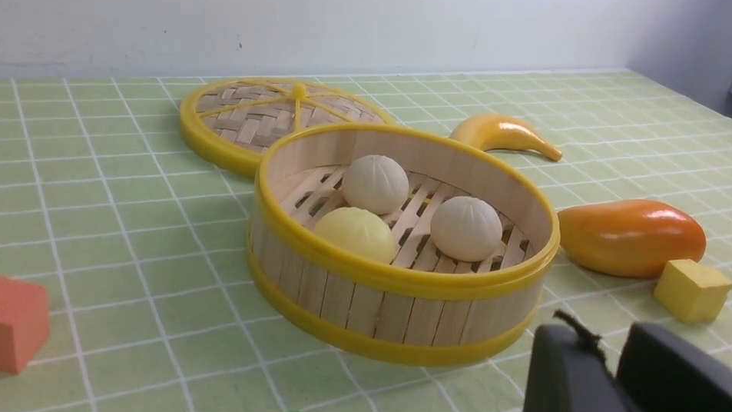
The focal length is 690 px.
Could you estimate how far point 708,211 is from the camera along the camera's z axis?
732 millimetres

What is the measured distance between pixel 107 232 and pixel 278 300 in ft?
0.462

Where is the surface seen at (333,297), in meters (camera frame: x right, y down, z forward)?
(-0.020, 0.055, 0.421)

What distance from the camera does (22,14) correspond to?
2.208 feet

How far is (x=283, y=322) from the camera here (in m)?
0.445

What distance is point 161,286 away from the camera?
17.72 inches

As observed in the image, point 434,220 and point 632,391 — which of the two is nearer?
point 632,391

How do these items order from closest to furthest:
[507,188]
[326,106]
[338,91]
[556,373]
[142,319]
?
[556,373] → [142,319] → [507,188] → [326,106] → [338,91]

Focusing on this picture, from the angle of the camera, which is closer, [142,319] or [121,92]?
[142,319]

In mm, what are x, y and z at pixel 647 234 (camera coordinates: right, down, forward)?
(219, 22, 555)

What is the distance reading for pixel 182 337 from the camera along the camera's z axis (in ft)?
1.355

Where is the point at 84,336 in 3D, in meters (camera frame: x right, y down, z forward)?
(-0.163, 0.076, 0.397)

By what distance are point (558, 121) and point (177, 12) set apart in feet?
1.587

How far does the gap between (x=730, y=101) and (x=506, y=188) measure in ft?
3.311

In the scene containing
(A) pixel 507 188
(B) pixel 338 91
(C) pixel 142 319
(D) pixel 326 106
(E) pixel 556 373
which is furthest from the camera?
(B) pixel 338 91

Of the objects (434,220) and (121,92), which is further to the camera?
(121,92)

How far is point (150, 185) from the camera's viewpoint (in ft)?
1.838

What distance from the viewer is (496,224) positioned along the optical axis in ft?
1.631

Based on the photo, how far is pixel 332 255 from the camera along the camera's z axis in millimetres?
410

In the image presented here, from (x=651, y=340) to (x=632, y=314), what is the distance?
45.7 centimetres

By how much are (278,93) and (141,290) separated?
0.313m

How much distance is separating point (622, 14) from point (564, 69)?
0.397 feet

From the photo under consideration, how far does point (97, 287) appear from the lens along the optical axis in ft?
1.434
